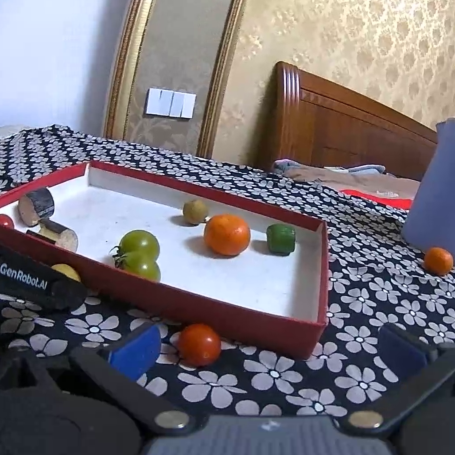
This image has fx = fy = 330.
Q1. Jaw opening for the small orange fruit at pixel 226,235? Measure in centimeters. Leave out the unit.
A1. 4.5

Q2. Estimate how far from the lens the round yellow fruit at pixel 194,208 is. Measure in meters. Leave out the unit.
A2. 0.349

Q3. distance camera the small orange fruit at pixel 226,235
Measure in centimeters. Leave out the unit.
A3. 30.3

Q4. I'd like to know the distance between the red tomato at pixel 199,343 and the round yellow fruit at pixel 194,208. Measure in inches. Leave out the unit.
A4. 7.6

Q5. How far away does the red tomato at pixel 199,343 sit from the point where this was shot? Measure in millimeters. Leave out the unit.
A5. 187

